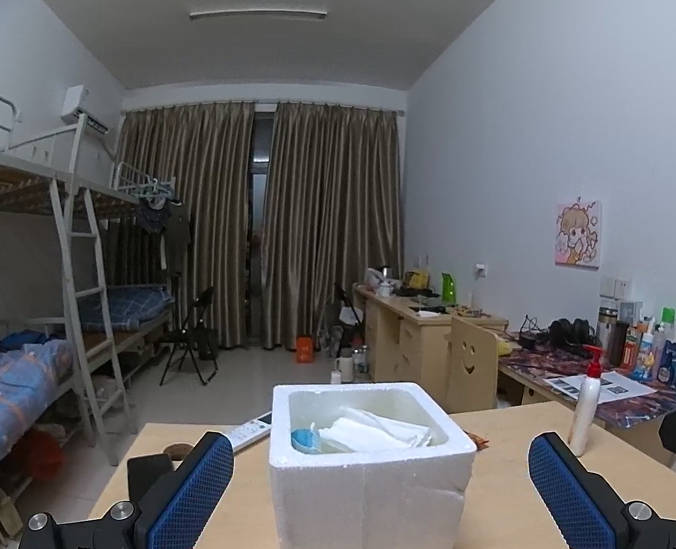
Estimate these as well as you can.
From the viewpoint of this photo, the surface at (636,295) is 1.01 m away.
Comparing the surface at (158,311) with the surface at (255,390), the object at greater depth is the surface at (158,311).
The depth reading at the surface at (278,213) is 3.71 m.
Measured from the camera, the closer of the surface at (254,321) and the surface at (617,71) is the surface at (617,71).
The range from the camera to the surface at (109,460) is 1.40 m.
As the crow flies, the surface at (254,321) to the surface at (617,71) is 3.92 m.
